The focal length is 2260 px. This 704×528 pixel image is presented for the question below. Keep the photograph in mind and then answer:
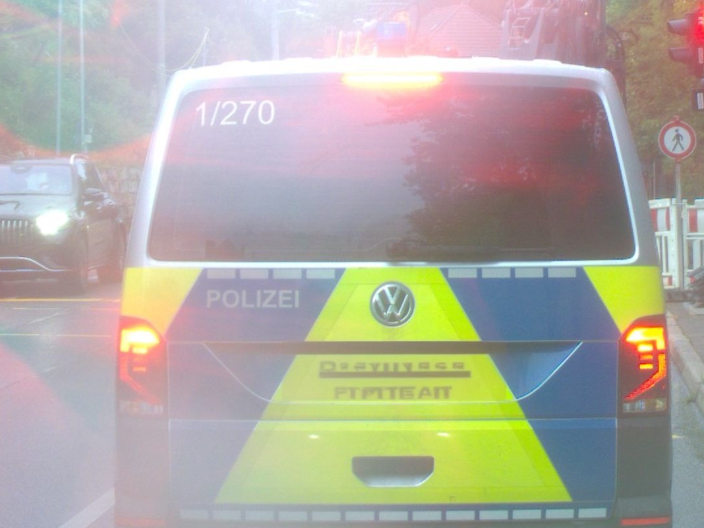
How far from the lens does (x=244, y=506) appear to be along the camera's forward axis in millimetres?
7043

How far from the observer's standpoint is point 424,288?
6.97m

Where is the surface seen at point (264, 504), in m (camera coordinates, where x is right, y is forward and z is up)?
(-0.27, 7.00, -0.74)

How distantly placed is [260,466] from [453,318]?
29.8 inches

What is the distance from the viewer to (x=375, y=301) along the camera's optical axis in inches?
276

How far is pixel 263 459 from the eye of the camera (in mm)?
7016

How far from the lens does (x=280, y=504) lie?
7002mm

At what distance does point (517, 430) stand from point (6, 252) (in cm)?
2166

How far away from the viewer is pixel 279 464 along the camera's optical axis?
7.05 meters

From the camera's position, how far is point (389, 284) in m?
6.99

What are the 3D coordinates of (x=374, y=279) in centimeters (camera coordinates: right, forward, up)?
(7, 699, -5)

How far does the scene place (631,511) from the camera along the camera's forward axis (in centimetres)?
699

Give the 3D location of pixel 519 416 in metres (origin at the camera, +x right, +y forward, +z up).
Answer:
(0.52, 6.99, -0.47)

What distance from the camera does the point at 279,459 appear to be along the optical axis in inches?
277
